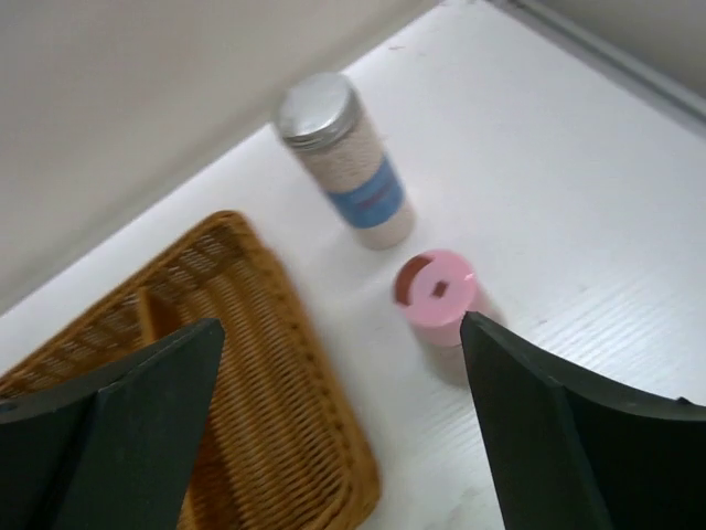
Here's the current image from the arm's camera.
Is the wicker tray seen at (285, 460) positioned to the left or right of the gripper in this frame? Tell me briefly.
Left, judging by the image.

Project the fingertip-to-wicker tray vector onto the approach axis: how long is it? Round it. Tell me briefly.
The wicker tray: 2 cm.

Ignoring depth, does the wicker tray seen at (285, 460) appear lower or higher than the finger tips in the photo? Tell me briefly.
The wicker tray seen at (285, 460) is lower in the photo.

